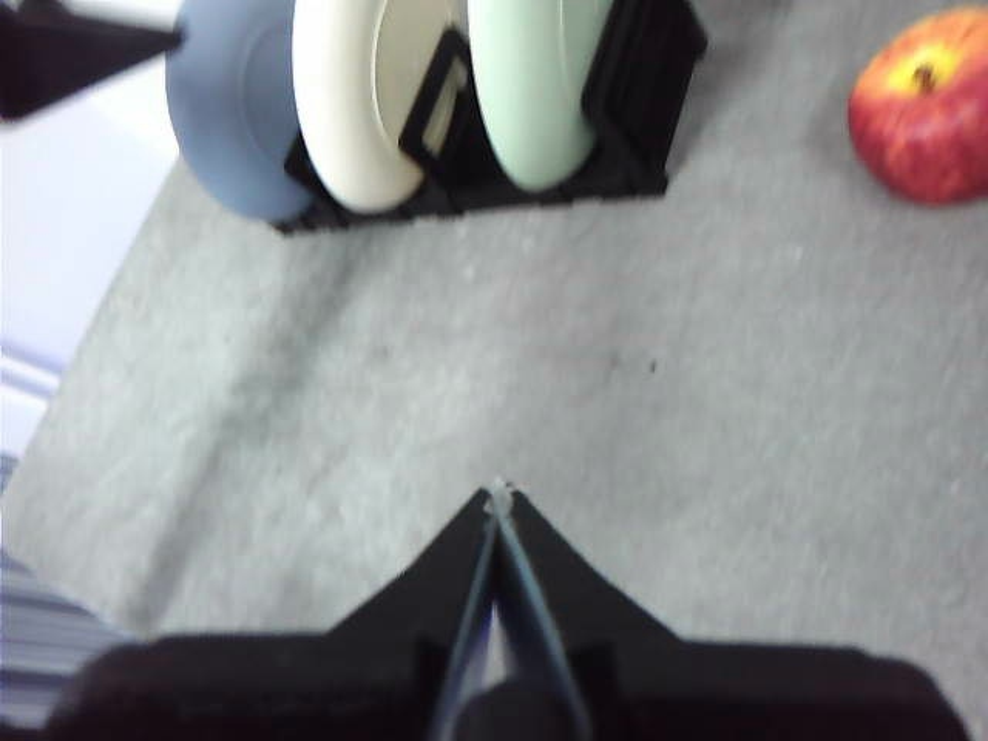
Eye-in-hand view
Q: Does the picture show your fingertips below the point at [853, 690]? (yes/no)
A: No.
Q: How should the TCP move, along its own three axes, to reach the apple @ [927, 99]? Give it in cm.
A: Right by 16.7 centimeters; up by 7.2 centimeters; forward by 18.1 centimeters.
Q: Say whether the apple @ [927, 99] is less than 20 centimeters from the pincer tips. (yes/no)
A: No.
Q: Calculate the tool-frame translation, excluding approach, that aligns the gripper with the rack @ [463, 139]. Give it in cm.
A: Left by 3.1 centimeters; up by 4.3 centimeters.
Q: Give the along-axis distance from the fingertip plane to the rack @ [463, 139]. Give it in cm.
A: 44.1 centimeters.
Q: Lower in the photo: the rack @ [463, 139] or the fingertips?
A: The fingertips.
